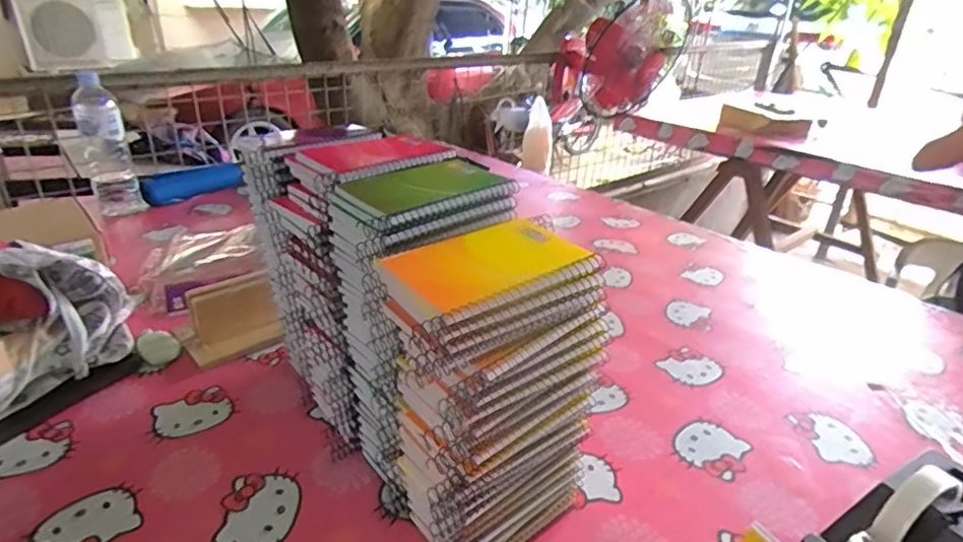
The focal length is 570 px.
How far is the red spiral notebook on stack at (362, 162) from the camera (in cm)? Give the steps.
Edge pixels: (315, 181), (451, 147)
True size ≈ 13.6 cm
Size in the image = √((451 − 315)² + (181 − 147)²) = 140 px
Depth = focal length × true size / size in the image = 570 × 13.6 / 140 = 55.4 cm
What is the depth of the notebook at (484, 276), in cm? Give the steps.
Edge pixels: (391, 297), (575, 244)
True size ≈ 12.9 cm
Size in the image = √((575 − 391)² + (297 − 244)²) = 191 px
Depth = focal length × true size / size in the image = 570 × 12.9 / 191 = 38.5 cm
